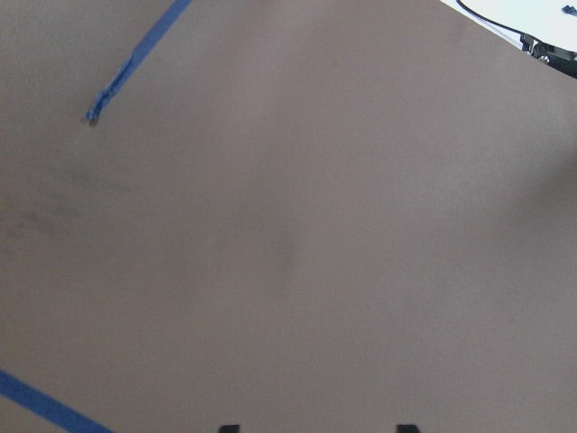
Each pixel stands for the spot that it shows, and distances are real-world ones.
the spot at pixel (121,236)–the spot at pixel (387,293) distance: 173 mm.
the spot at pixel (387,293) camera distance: 278 mm.
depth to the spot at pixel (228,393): 241 mm.
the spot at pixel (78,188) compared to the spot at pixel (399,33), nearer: The spot at pixel (78,188).
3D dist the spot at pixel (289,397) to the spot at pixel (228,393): 36 mm.
